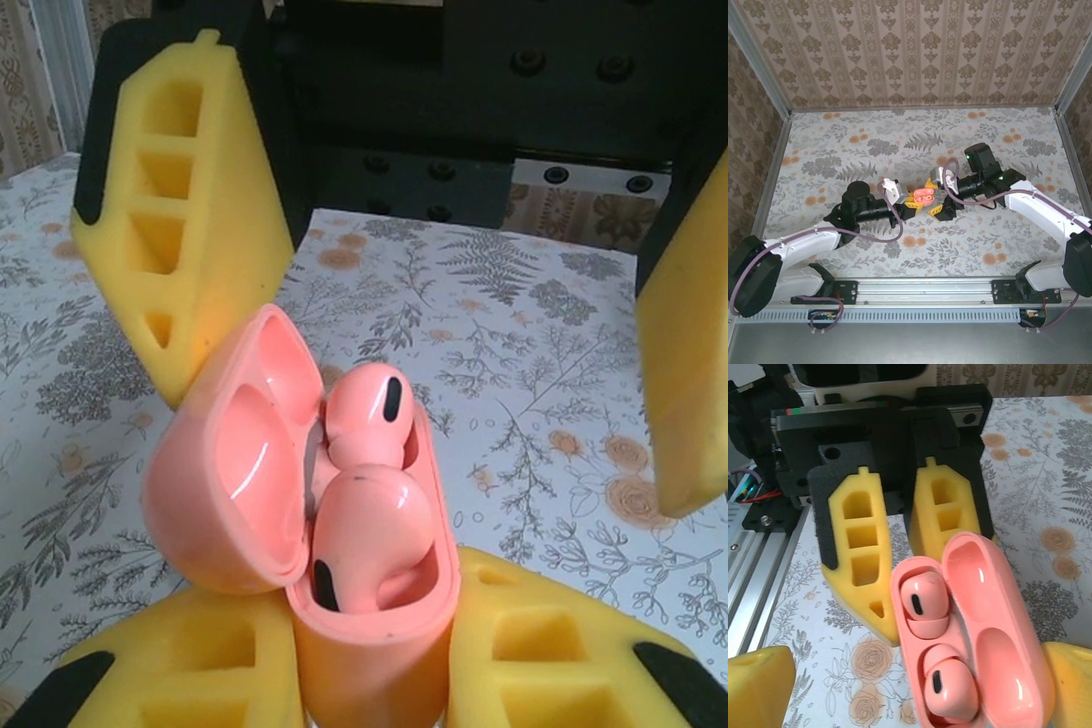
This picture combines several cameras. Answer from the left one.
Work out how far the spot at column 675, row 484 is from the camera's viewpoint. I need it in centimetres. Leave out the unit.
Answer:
9.1
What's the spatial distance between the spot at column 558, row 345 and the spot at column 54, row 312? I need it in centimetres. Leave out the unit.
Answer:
39.3
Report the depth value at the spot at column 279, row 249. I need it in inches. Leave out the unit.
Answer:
5.4
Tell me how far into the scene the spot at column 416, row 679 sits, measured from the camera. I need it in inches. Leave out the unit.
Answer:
2.6
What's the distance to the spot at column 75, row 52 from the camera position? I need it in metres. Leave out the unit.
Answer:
0.708
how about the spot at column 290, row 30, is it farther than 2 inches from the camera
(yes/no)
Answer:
Yes.
